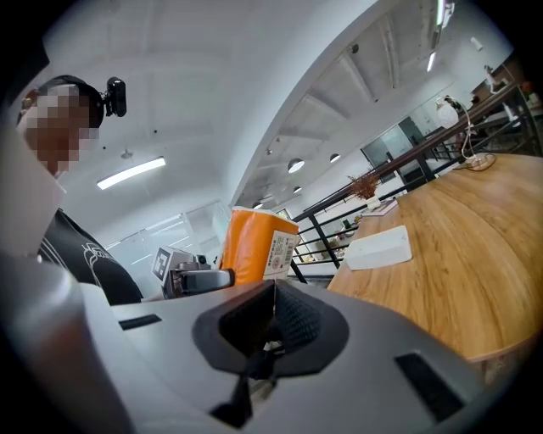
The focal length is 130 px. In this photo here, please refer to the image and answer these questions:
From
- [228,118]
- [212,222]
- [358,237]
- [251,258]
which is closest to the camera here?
[251,258]

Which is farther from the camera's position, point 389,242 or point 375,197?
point 375,197

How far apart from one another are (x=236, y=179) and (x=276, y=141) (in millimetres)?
1902

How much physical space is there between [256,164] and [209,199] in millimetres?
1793

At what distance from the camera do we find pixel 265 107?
1.38 meters

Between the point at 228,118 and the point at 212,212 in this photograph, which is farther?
the point at 212,212

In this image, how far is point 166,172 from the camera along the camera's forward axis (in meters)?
2.52

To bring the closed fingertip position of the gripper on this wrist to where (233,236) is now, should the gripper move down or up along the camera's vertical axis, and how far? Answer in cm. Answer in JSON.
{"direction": "up", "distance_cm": 2.6}

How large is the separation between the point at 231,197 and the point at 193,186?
1136mm

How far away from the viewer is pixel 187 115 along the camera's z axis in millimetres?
1747

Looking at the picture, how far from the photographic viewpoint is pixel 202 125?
2.11 m

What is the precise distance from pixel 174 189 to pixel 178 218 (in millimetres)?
799

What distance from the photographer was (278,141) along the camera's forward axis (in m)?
3.55

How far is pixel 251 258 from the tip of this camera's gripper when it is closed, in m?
0.04

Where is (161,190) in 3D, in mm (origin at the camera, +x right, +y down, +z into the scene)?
(-2834, -662, 2617)

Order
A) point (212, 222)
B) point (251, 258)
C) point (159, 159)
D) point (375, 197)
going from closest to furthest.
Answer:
point (251, 258) → point (375, 197) → point (159, 159) → point (212, 222)

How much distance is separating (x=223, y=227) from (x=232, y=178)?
1323 mm

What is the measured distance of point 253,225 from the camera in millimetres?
148

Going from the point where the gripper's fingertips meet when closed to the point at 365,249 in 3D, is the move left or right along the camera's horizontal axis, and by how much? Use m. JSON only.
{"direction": "right", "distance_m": 0.387}

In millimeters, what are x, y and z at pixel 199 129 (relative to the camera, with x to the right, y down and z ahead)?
(-1527, -1816, 2149)

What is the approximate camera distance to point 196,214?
2.96 meters

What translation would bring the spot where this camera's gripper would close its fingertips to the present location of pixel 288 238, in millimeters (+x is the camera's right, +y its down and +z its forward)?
(27, -23, 63)

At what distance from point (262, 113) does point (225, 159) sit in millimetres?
1591

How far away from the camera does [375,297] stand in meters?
0.24

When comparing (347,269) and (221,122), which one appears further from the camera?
(221,122)

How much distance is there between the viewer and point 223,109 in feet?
6.49

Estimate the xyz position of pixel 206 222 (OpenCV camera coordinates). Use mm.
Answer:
(-1744, 163, 3131)
